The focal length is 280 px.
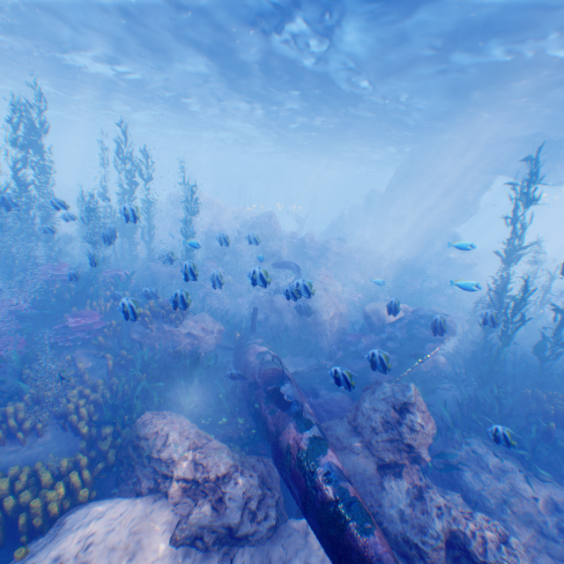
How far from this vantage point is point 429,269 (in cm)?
2658

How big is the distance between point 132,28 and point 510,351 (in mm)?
21950

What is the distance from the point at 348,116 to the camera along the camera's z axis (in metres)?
22.6

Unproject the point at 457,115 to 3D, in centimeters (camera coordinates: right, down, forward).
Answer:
(1219, -1151, 1955)

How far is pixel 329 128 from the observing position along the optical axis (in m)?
26.7

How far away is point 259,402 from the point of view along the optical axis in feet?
21.2

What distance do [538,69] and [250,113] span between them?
1958cm

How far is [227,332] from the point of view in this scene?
12.7m

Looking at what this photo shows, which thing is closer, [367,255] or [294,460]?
[294,460]

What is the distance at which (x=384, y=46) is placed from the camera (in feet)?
40.8

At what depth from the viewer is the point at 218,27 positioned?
1257 cm

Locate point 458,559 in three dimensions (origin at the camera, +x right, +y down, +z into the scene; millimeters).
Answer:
(2756, 4323, 4398)

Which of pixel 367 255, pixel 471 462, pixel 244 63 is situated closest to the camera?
pixel 471 462

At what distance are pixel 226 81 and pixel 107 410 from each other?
20034 mm

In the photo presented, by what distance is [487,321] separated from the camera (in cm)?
740

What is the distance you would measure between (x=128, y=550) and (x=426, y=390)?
8690mm

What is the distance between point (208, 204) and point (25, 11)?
17003 millimetres

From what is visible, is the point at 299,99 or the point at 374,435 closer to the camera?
the point at 374,435

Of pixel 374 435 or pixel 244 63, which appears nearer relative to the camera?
pixel 374 435

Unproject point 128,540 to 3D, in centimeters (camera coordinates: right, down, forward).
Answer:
(-225, 378, 412)

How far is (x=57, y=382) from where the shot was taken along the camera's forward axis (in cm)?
755

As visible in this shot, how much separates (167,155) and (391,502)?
256 ft

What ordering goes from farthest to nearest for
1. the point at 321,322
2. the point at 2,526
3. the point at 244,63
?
the point at 244,63, the point at 321,322, the point at 2,526
